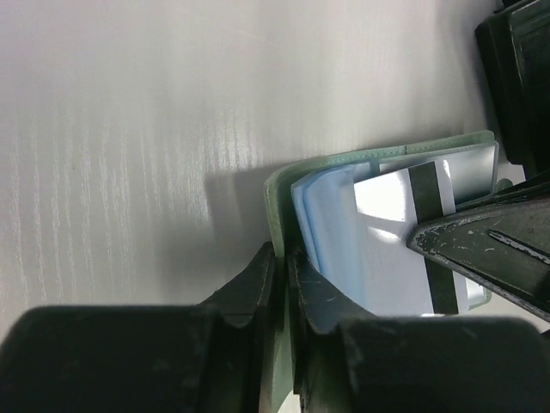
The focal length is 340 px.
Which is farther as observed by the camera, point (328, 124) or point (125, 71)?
point (328, 124)

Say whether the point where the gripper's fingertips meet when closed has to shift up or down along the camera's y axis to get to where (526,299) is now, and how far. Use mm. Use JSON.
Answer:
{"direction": "down", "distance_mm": 24}

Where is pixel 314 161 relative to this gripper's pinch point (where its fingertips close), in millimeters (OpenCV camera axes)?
(15, -40, 4)

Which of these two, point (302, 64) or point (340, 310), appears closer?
point (340, 310)

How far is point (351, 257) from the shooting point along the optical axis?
151 millimetres

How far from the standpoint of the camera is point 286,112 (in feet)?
0.48

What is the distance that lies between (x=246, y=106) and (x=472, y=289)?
0.489 ft

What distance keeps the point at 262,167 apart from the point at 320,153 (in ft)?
0.10

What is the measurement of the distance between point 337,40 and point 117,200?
0.388ft

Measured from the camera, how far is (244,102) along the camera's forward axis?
0.447 feet

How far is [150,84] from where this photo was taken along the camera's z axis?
0.387ft

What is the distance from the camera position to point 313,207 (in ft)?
0.44

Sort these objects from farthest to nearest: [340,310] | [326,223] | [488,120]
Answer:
[488,120] > [326,223] > [340,310]

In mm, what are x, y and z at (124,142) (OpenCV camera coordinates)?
(-54, -23, 116)

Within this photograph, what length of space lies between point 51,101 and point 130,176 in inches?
1.27

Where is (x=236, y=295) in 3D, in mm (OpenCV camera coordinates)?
(-11, 23, 87)

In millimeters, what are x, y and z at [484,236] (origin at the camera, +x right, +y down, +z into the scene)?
(96, 14, 156)

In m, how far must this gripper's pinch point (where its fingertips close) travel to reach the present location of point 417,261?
0.07

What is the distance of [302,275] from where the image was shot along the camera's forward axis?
10.7 cm

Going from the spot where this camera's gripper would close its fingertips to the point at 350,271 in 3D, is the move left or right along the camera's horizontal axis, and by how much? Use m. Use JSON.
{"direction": "right", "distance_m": 0.031}

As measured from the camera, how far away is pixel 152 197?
0.12 metres

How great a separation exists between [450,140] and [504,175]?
9.4 centimetres

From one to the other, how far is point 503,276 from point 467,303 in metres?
0.03

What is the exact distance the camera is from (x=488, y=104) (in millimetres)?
221

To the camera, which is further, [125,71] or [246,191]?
[246,191]

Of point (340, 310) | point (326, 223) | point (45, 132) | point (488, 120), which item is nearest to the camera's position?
point (340, 310)

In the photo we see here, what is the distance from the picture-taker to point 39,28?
0.329 feet
